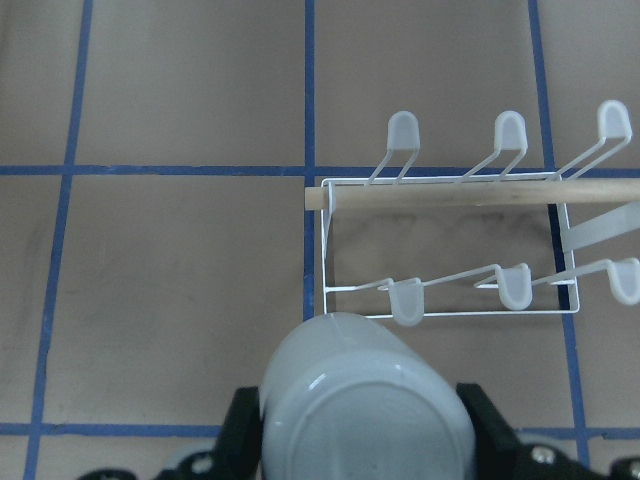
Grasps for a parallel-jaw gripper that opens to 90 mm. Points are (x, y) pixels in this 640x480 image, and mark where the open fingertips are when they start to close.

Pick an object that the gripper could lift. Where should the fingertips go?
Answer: [[366, 148], [428, 150]]

